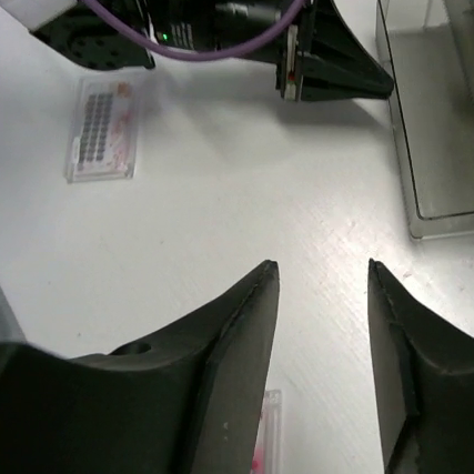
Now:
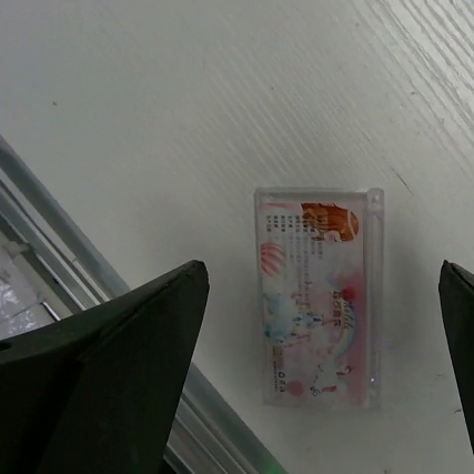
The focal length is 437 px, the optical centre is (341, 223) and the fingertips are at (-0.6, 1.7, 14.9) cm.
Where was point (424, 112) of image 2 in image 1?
[308, 342]
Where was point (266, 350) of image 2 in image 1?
out of view
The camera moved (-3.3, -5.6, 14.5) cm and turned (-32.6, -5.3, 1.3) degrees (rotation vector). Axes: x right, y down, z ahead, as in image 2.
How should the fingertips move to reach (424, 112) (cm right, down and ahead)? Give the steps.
In image 1: (308, 342)
Lens distortion: small
Corrected for the turn = (308, 342) rotated by (32.6, 5.3, -1.3) degrees = (349, 86)
Disparity in x = 349 - 424 = -75 px
Pixels from centre = 349 - 341 = 8 px
Depth = (focal length * move right - pixels from centre * move ahead) / disparity = (437 * (-3.3) - 8 * 14.5) / (-75) = (-1442.1 - 116) / (-75) = -1558.1 / (-75) = 20.8 cm
Right of the camera = (x - centre x) * depth / focal length = (424 - 341) * 20.8 / 437 = 4.0 cm
Down from the camera = (y - centre y) * depth / focal length = (112 - 223) * 20.8 / 437 = -5.3 cm
From the fingertips = (right, down, depth) - fingertips = (4.0, -5.3, 20.8) - (-0.6, 1.7, 14.9) = (4.6, -7.0, 5.9) cm
Between the fingers? no
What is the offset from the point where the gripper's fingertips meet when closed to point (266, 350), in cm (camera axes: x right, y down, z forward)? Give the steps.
In image 1: out of view, so can't triangulate
Depth: about 22.8 cm
Right of the camera = (x - centre x) * depth / focal length = (266 - 341) * 22.8 / 437 = -3.9 cm
Down from the camera = (y - centre y) * depth / focal length = (350 - 223) * 22.8 / 437 = 6.6 cm
From the fingertips = (right, down, depth) - fingertips = (-3.9, 6.6, 22.8) - (-0.6, 1.7, 14.9) = (-3.3, 4.9, 7.9) cm
Between the fingers? no
